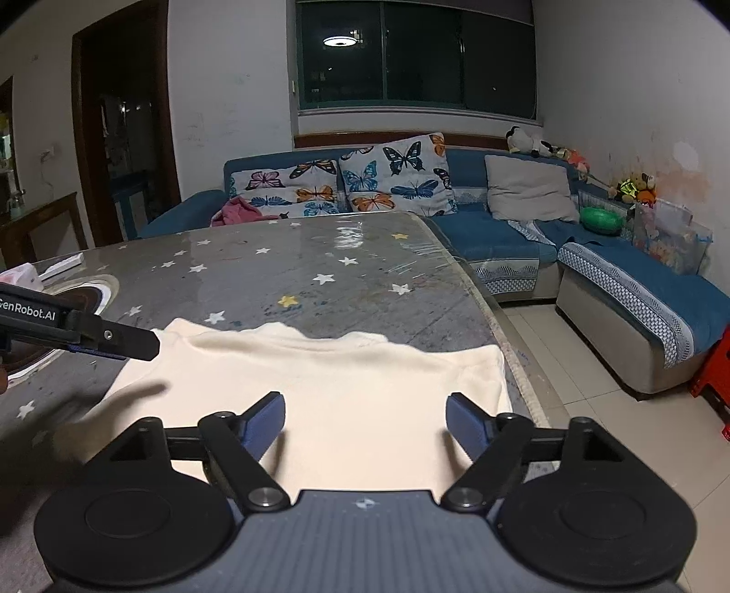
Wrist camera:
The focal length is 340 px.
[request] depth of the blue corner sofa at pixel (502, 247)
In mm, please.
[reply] 1420 mm.
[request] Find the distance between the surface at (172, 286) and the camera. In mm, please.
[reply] Estimated at 390 mm.
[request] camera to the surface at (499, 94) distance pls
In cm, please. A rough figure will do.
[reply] Looks like 232 cm.
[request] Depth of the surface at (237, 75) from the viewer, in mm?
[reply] Close to 1568 mm.
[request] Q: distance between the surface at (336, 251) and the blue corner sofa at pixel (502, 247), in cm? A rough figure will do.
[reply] They're about 119 cm apart.
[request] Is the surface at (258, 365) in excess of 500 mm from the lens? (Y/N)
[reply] N.
